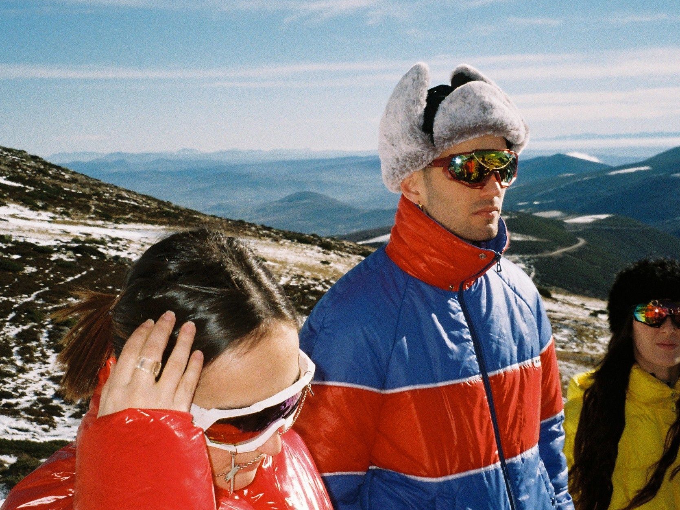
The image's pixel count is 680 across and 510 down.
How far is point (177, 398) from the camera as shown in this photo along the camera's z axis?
4.66ft

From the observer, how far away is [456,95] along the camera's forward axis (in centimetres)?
292

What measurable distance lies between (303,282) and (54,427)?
20965 mm

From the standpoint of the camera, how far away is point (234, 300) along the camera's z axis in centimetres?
173

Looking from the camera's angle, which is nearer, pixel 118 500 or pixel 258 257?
pixel 118 500

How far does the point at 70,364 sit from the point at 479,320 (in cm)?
188

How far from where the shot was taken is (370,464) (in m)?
2.93

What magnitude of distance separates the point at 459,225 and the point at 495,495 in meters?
1.28

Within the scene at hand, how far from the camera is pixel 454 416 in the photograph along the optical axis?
2.82 metres

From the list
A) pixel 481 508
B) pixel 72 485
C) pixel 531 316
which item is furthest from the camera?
pixel 531 316

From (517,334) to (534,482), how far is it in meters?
0.73

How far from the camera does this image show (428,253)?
2.92m

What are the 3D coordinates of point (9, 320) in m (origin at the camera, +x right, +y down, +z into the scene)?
(-10.63, 2.09, 19.88)

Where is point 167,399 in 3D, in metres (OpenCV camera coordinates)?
(-0.39, 0.33, 1.40)

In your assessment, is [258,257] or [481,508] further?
[481,508]

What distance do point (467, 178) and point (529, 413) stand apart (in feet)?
4.01

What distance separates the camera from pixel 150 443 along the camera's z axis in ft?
4.49

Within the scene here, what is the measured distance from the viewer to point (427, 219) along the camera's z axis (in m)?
2.95

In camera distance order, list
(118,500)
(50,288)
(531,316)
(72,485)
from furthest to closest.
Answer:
(50,288)
(531,316)
(72,485)
(118,500)

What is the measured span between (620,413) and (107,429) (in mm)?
3421

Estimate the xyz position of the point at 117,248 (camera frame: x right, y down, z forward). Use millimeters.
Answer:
(-12238, -389, 33763)

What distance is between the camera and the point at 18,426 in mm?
12427

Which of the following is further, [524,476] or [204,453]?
[524,476]
